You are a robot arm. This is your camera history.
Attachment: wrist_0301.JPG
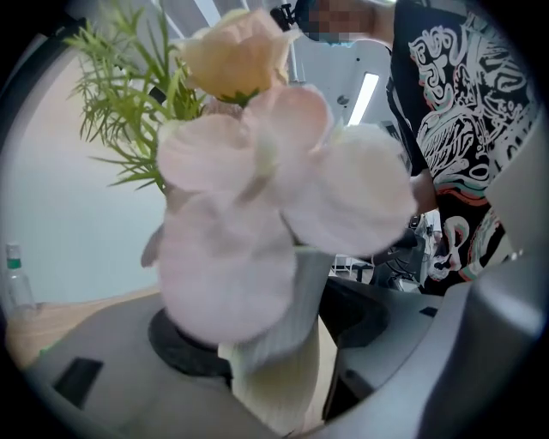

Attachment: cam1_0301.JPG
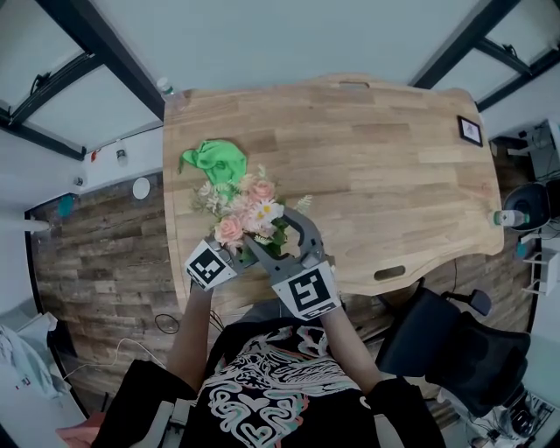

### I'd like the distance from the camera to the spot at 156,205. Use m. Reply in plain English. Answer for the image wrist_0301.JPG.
0.672 meters, roughly.

